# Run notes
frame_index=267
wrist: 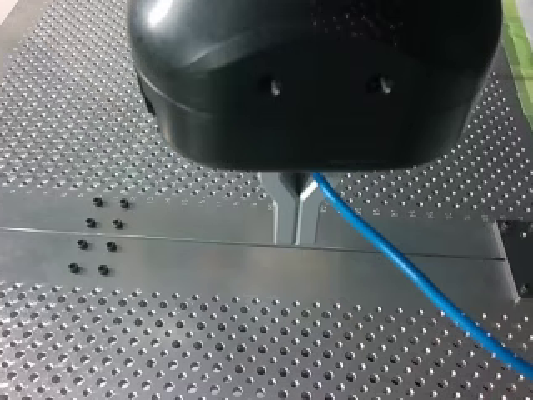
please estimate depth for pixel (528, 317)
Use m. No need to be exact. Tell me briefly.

It's about 0.49 metres away.

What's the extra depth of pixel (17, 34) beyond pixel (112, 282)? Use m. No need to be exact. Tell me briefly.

Around 0.29 metres deeper.

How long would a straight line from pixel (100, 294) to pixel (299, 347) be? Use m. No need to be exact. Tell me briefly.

About 0.20 metres apart.

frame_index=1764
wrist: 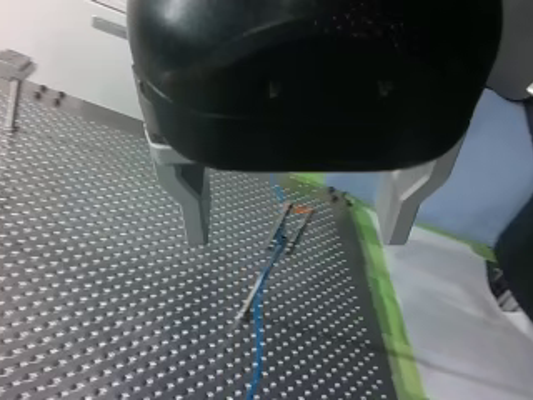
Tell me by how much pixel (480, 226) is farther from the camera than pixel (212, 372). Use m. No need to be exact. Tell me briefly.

0.64 metres farther.

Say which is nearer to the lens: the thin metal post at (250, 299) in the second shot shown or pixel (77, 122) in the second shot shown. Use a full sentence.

It looks like the thin metal post at (250, 299) in the second shot shown is nearer.

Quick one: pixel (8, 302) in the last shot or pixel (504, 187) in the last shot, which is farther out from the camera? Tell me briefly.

Pixel (504, 187) in the last shot, I'd say.

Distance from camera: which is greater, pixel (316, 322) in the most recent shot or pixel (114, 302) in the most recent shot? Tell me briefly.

Pixel (316, 322) in the most recent shot, by depth.

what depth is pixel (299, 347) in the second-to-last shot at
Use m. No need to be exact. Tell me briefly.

It's about 0.46 metres away.

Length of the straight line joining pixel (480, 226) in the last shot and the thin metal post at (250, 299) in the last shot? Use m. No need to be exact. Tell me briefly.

roughly 0.76 metres

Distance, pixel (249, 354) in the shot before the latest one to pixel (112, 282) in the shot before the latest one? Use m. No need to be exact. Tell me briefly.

About 0.16 metres apart.

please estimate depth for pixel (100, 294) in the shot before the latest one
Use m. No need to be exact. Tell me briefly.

That's 0.50 metres.

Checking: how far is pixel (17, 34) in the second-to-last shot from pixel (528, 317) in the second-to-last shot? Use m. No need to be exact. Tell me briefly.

Estimated: 0.80 metres.

